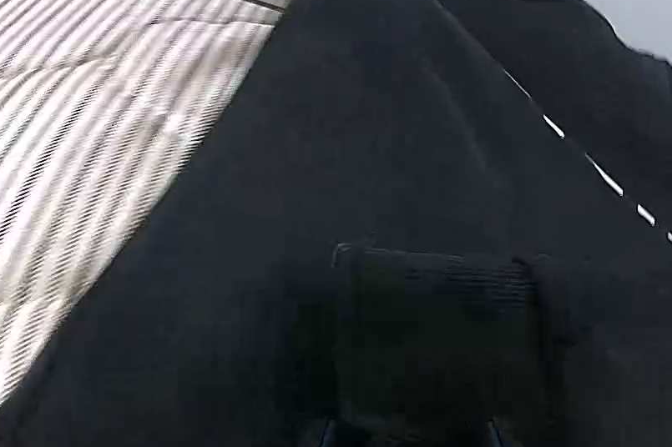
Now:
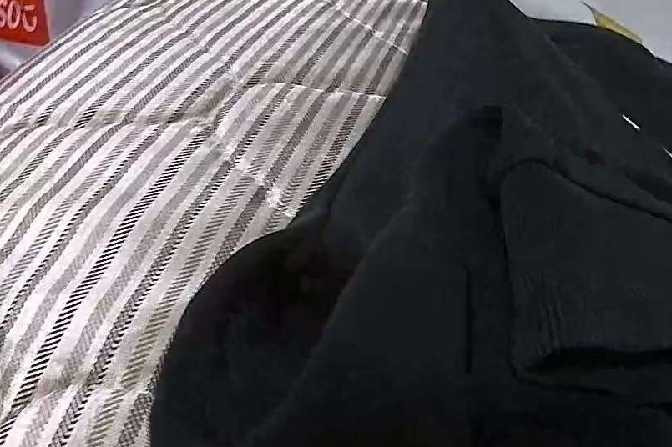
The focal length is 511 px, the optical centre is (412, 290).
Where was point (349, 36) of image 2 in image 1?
[122, 146]
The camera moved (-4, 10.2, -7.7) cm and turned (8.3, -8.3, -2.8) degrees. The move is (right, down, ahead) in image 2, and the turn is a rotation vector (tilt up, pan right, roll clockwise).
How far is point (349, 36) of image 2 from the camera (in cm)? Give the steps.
Match in image 1: (122, 146)
Lens distortion: too large to triangulate
Depth ≈ 24.1 cm
